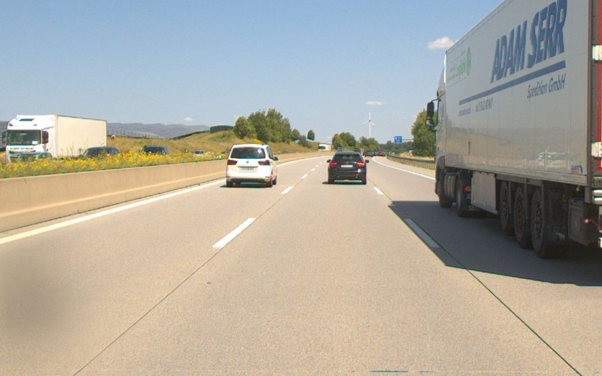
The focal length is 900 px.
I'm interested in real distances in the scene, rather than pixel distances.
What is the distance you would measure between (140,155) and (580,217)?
75.0 ft

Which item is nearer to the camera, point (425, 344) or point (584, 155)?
point (425, 344)

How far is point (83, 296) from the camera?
9544 mm

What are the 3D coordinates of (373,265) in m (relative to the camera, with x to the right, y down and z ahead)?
(0.96, 0.98, 11.98)

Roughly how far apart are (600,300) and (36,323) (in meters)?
5.52

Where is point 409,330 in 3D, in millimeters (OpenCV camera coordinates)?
(934, 1160, 7732)

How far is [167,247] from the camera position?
14.1 metres

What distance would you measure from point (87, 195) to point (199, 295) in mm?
13722

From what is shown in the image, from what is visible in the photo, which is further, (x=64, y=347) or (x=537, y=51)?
(x=537, y=51)

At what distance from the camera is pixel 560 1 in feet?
37.3

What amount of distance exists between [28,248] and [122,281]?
13.7 ft

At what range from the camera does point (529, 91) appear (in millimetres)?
13462

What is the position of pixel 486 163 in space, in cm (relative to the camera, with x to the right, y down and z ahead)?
(360, -44, 1730)

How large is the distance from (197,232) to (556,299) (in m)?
8.88

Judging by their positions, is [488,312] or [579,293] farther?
[579,293]

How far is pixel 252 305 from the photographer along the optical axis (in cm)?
897

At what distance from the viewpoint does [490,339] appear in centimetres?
732

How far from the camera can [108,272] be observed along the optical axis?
1127 centimetres

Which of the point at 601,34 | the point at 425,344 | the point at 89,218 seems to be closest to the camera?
the point at 425,344

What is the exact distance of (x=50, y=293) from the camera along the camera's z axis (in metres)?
9.75

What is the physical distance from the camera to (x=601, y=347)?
710 centimetres

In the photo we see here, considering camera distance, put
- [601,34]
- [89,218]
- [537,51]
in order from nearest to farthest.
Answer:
[601,34] → [537,51] → [89,218]

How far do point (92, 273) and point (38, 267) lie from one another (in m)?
1.04
